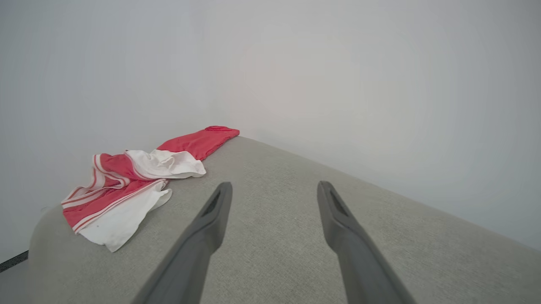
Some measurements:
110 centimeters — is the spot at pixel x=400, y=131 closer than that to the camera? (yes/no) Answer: Yes
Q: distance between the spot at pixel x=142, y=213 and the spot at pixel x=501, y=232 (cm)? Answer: Straight line: 68.8 centimeters.
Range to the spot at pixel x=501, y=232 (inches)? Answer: About 16.0 inches from the camera.
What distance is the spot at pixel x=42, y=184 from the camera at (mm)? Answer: 665 millimeters.
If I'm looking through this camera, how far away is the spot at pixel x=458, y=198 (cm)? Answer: It's about 44.0 centimeters away.
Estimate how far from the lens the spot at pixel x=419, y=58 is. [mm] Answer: Approximately 400 millimeters.
